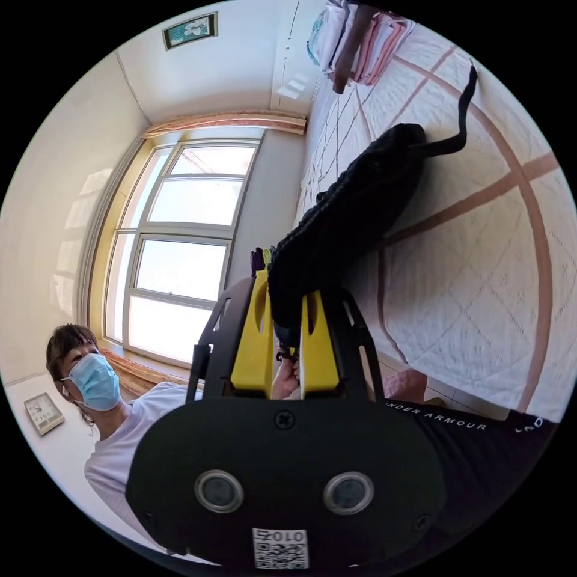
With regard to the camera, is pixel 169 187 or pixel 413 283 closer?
pixel 413 283

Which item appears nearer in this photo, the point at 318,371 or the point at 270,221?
the point at 318,371

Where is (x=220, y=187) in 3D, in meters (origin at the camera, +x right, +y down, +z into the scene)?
(-0.751, -1.186, 1.557)

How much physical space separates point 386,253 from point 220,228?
1.69m

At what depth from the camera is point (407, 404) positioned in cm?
20.6

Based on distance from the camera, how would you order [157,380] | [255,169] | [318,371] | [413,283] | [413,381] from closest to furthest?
1. [318,371]
2. [413,283]
3. [413,381]
4. [157,380]
5. [255,169]

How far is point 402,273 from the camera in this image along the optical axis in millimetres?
159

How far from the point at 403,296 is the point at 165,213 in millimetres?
2229

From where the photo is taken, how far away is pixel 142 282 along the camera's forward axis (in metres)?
1.49

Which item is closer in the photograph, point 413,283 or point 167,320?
point 413,283

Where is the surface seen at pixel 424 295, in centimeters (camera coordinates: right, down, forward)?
(13.3, 0.0, 13.3)

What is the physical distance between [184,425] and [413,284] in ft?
0.67

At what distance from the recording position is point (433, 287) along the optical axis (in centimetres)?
12.2

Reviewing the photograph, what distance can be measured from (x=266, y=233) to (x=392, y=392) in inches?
55.19

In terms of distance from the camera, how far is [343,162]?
0.36 metres

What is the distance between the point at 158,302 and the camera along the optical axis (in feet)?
4.98

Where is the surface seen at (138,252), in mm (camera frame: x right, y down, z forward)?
(-1709, -493, 1436)

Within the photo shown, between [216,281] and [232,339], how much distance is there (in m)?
1.66

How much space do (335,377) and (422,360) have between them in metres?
0.17

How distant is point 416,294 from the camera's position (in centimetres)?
14.3

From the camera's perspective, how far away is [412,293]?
0.489 ft

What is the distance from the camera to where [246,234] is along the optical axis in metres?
1.42

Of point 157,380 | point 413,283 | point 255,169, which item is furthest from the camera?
point 255,169
